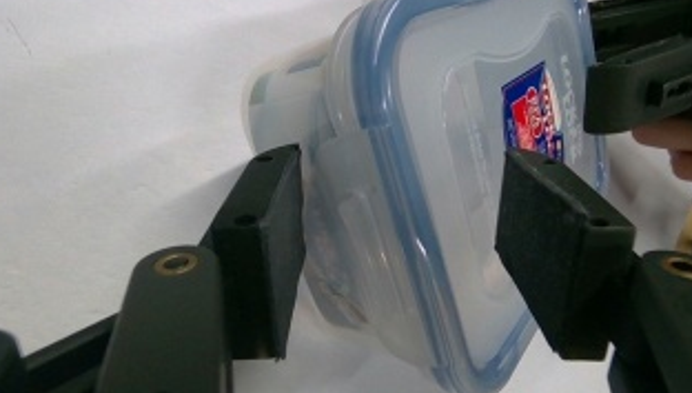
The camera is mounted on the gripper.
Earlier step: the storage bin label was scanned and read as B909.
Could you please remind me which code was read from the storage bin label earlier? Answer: The code read from the storage bin label was B909.
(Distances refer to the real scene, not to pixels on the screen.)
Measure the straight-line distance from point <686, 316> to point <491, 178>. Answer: 69 millimetres
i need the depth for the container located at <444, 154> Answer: 106 millimetres
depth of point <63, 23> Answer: 141 millimetres
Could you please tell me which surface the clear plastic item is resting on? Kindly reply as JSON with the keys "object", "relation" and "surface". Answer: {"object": "clear plastic container", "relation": "on", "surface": "white surface"}
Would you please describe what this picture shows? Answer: A clear plastic food container with a blue-edged lid and a red and blue label sits on a white surface between the black jaws of a gripper, with another black gripper part and some fingers at the right edge.
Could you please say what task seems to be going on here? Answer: The gripper seems to be getting ready to grasp or handle a plastic food container.
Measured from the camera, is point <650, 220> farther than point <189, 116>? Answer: yes
